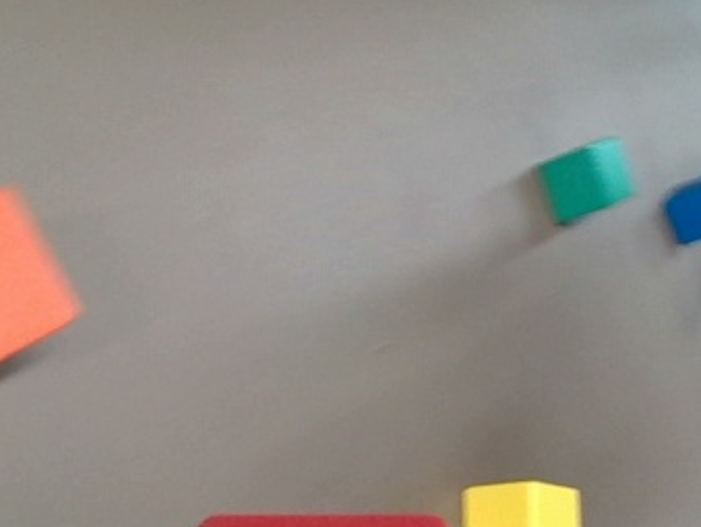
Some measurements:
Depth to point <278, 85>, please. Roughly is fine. 45 cm
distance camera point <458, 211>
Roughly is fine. 55 cm
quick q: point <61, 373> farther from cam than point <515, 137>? nope
